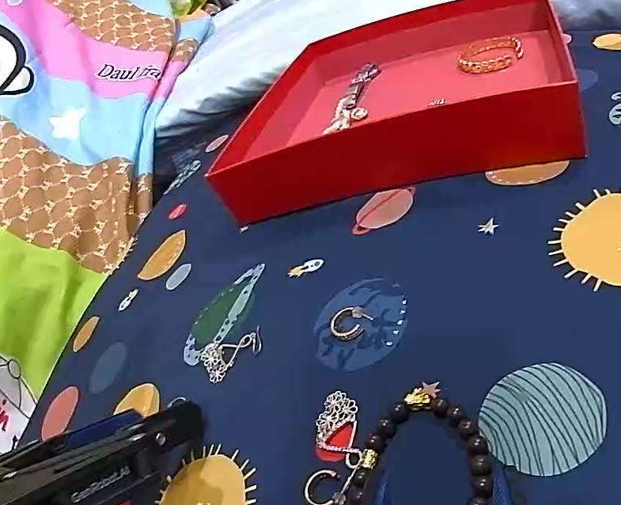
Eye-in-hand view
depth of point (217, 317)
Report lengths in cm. approximately 30.0 centimetres
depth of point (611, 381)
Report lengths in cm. approximately 15.1 centimetres
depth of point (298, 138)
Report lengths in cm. approximately 42.6 centimetres
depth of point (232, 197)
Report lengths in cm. approximately 34.0 centimetres
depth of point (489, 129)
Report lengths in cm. approximately 25.1 centimetres
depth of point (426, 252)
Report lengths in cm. approximately 24.6 centimetres
